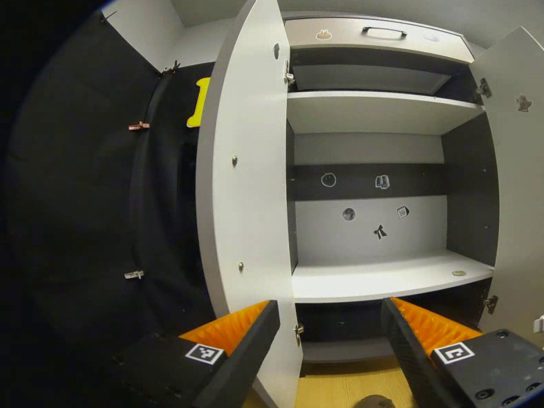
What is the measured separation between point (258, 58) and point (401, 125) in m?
0.506

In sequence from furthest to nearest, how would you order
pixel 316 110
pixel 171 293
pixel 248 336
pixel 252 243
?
pixel 171 293 > pixel 316 110 > pixel 252 243 > pixel 248 336

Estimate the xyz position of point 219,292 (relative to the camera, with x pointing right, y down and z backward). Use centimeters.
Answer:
(-4.4, 7.5, -15.3)

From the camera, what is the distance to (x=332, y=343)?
44.8 centimetres

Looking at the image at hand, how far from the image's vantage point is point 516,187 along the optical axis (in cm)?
22.4

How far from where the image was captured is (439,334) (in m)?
0.067

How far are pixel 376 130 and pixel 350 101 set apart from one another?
247 millimetres

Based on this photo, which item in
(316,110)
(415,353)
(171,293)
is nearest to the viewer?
(415,353)

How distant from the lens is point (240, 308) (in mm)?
173

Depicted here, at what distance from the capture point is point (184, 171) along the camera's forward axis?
942mm

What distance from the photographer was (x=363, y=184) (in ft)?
2.090

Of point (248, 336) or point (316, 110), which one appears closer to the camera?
point (248, 336)

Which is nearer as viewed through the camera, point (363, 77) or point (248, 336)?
point (248, 336)

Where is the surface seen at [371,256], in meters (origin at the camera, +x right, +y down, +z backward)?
(0.304, 0.194, -0.625)

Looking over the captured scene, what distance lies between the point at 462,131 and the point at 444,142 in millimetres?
118

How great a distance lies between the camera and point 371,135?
629mm

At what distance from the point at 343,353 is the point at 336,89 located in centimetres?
88.1

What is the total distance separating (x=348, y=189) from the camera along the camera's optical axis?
25.52 inches

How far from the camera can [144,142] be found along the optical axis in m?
0.886

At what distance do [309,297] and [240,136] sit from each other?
356 millimetres

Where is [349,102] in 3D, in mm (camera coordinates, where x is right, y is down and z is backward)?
(154, -251, -407)

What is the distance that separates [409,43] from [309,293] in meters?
0.701

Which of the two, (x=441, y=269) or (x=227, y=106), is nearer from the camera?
(x=227, y=106)
